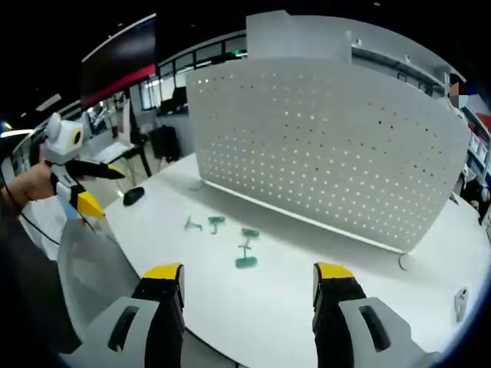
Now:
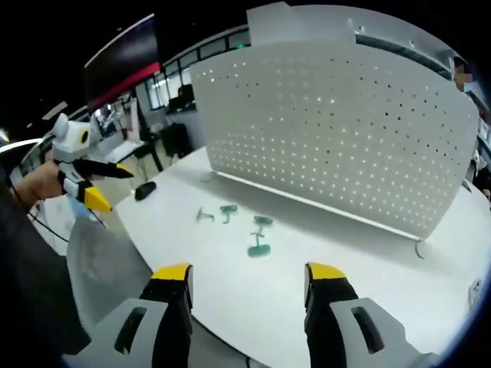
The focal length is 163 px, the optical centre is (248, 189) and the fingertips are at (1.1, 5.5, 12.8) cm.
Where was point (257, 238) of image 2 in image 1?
[244, 250]
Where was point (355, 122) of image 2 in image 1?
[346, 141]
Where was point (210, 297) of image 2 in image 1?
[200, 304]
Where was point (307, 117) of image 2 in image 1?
[298, 134]
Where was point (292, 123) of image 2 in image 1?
[283, 139]
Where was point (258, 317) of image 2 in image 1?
[247, 325]
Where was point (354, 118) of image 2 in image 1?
[345, 138]
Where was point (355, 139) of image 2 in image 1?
[344, 158]
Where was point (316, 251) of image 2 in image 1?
[302, 264]
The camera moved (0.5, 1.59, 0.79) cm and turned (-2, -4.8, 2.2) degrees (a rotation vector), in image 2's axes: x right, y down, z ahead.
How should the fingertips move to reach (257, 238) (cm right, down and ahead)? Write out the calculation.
Same point in image 1: (244, 250)
Lens distortion: small
With the camera's turn undone = (244, 250) rotated by (2, 4.8, -2.2) degrees = (260, 244)
Parallax in y = 244 - 238 = 6 px, too small to triangulate
Depth by eye ≈ 33.6 cm
Right of the camera ≈ 1.8 cm
Down from the camera ≈ 10.3 cm
From the fingertips = (right, down, depth) - fingertips = (1.8, 10.3, 33.6) - (1.1, 5.5, 12.8) = (0.7, 4.8, 20.8) cm
Is that point where the fingertips would close? no
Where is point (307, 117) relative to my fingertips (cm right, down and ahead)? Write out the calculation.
Same point in image 1: (298, 134)
Lens distortion: too large to triangulate
Depth by eye ≈ 27.7 cm
Right of the camera ≈ 11.3 cm
Down from the camera ≈ -13.9 cm
From the fingertips = (right, down, depth) - fingertips = (11.3, -13.9, 27.7) - (1.1, 5.5, 12.8) = (10.2, -19.4, 14.9) cm
Is that point where the fingertips would close? no
